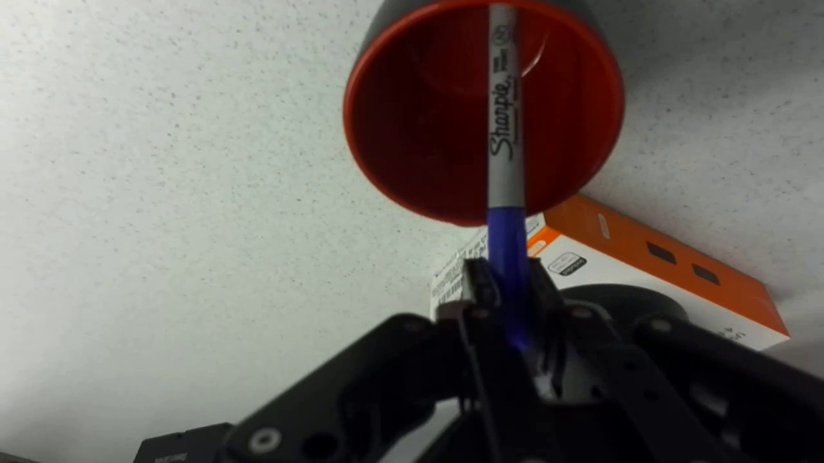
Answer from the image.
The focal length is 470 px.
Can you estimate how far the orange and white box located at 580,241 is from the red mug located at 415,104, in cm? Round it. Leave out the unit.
11
